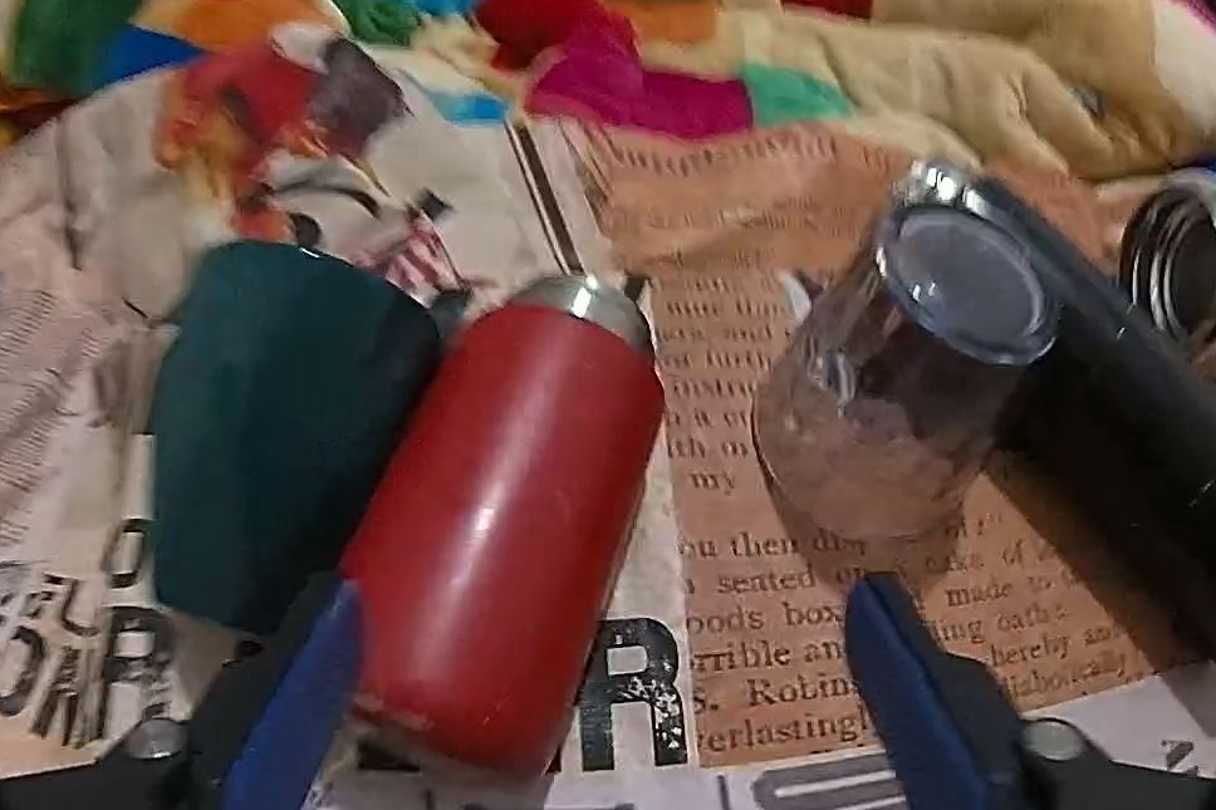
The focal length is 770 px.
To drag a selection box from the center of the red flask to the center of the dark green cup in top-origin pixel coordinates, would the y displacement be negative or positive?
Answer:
Negative
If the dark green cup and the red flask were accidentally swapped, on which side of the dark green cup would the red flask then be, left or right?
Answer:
Left
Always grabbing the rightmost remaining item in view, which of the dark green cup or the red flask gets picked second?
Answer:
The dark green cup
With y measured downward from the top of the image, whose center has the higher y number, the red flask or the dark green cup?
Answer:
The red flask
